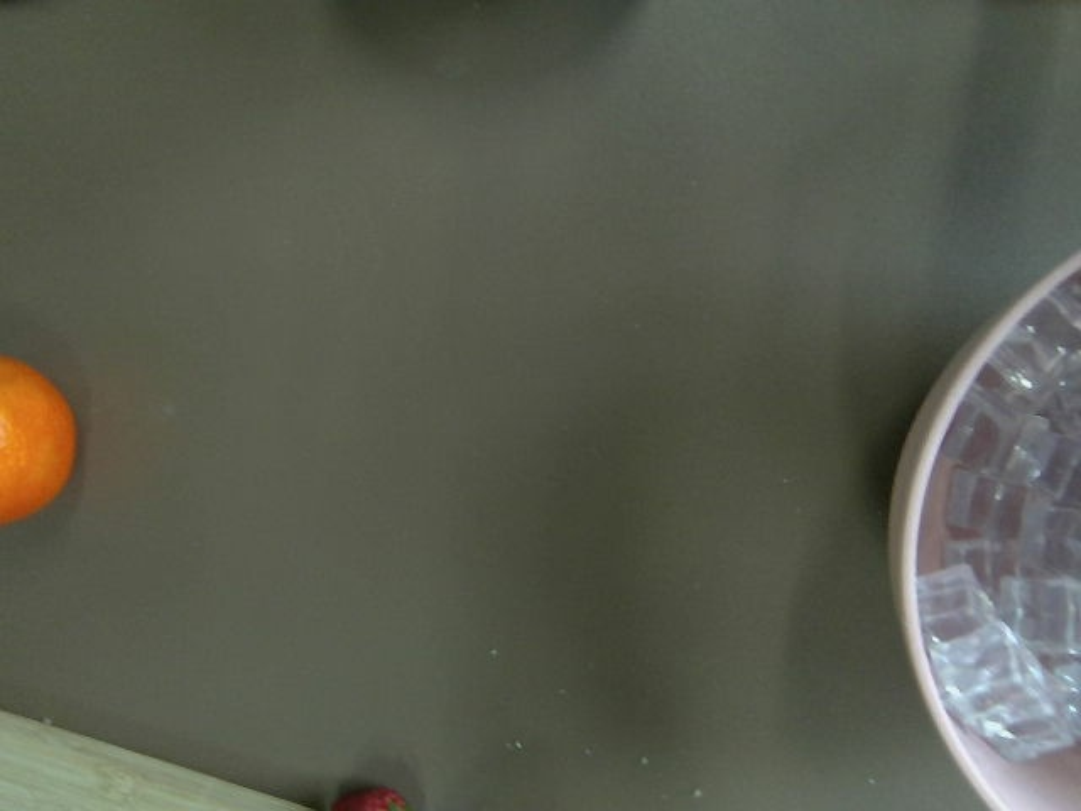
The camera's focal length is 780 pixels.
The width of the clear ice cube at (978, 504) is 2.0 centimetres.
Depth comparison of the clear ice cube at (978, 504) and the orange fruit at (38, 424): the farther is the orange fruit.
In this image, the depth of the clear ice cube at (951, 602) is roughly 25.0 centimetres.
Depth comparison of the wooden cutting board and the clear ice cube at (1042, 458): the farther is the wooden cutting board.
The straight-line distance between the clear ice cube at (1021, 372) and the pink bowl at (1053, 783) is 13.1 centimetres.
